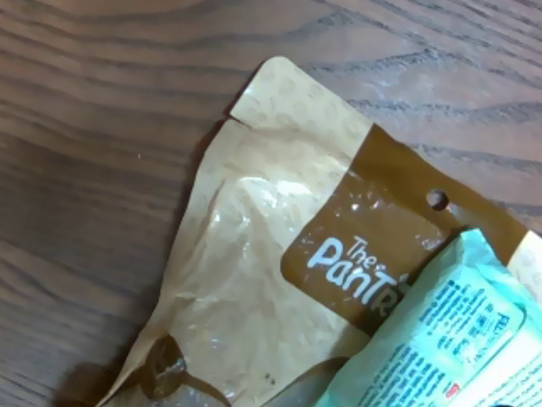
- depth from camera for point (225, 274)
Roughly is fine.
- The depth is 21 cm.
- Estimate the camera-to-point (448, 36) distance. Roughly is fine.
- Around 20 cm.
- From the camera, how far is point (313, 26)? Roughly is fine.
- Close to 20 cm.
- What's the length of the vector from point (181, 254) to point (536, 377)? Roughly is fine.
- That's roughly 13 cm.
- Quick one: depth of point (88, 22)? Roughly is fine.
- Approximately 19 cm.
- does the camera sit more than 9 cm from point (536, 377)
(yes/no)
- Yes
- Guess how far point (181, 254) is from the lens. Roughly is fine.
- 21 cm.
